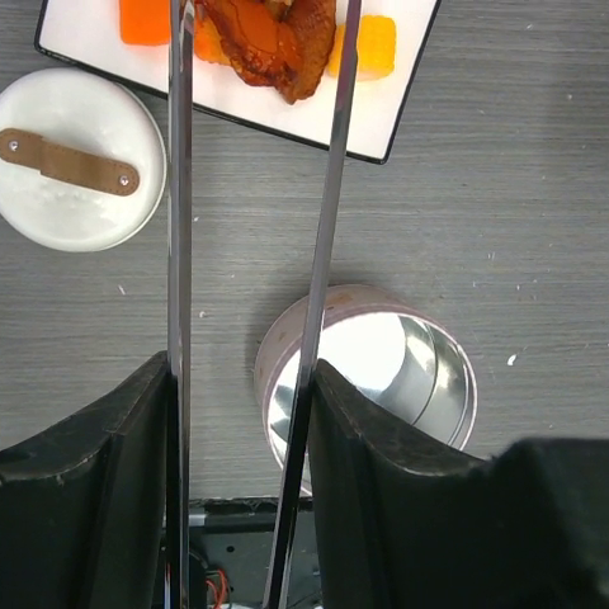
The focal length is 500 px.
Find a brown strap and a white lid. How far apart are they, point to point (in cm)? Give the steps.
Brown strap: pixel (62, 164), depth ≈ 27.2 cm
White lid: pixel (71, 107), depth ≈ 28.1 cm
Difference in the image plane ≈ 3.5 cm
Depth difference = 28.1 - 27.2 = 0.9 cm
Total distance = √(difference in the image plane² + depth difference²) = √(3.5² + 0.9²) = 3.6 cm
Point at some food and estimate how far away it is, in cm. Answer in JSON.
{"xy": [378, 31], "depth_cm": 27.0}
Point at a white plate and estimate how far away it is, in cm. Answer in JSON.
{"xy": [76, 32], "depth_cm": 27.2}
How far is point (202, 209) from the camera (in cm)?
32.7
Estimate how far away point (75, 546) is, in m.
0.061
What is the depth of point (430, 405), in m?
0.367
